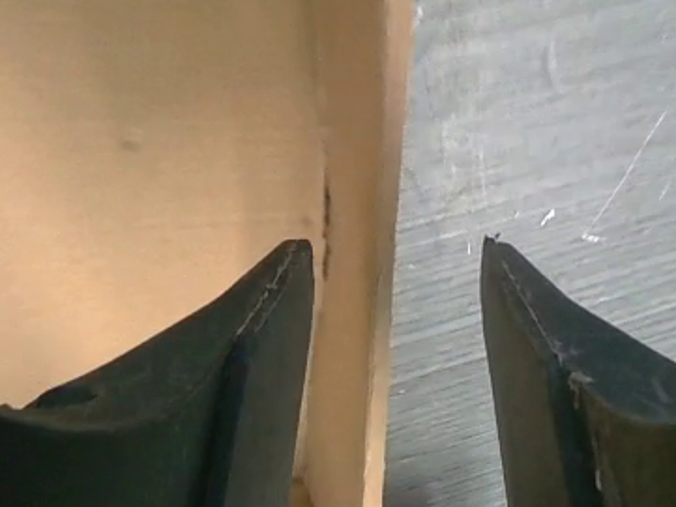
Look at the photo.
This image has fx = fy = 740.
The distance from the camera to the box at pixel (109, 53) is 0.176 meters.
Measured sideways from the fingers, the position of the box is 0.068 meters to the left.
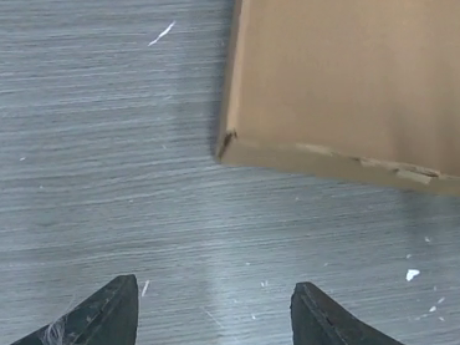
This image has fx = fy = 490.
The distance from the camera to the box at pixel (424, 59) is 0.357 meters.
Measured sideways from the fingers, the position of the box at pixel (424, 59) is 0.155 meters to the right.
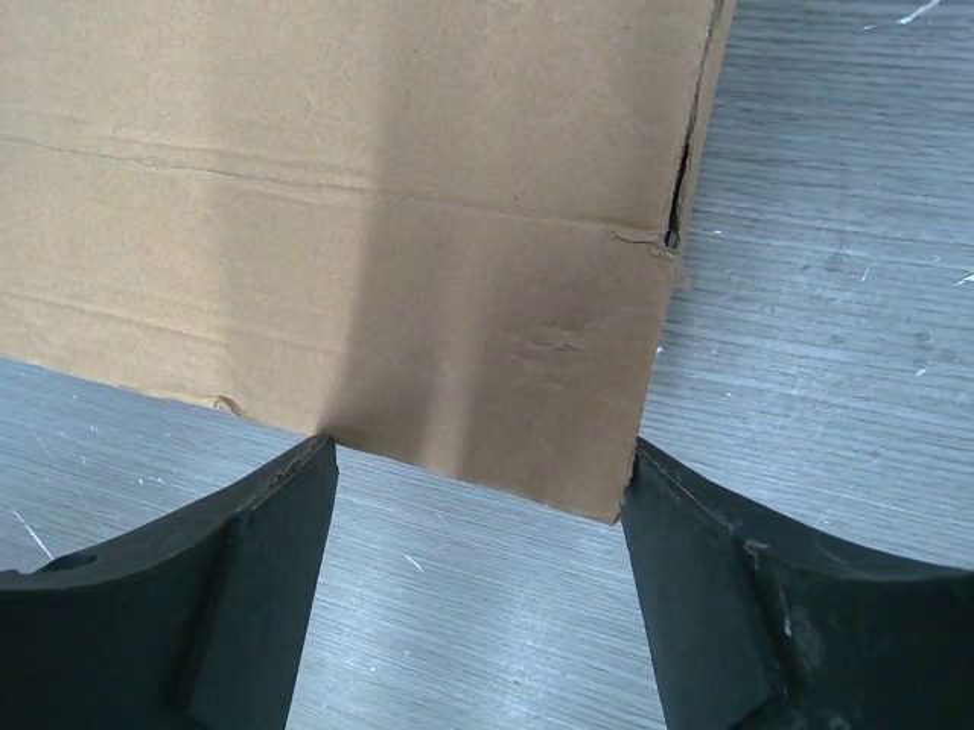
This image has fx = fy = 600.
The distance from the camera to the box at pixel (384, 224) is 0.131 meters.
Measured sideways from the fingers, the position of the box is 0.019 meters to the left.
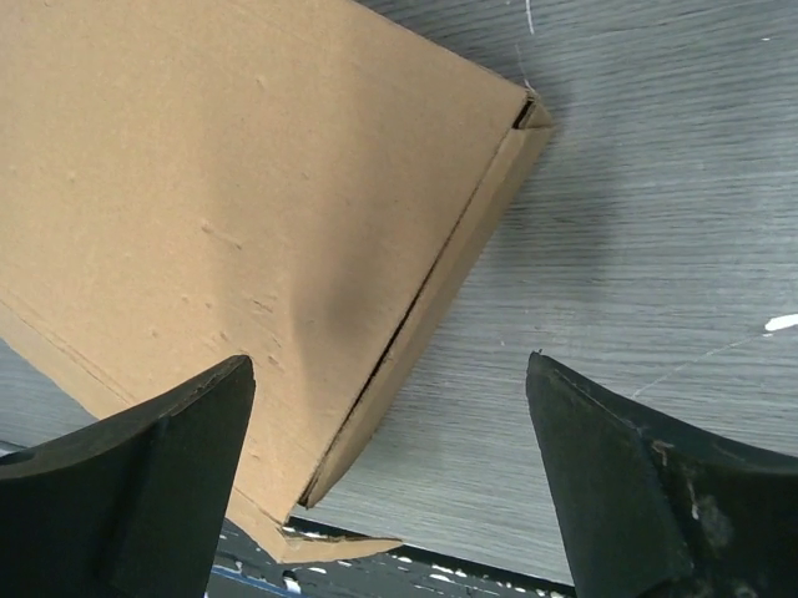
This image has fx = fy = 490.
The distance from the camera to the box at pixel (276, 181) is 0.162 meters.
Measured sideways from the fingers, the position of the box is 0.036 meters to the left.
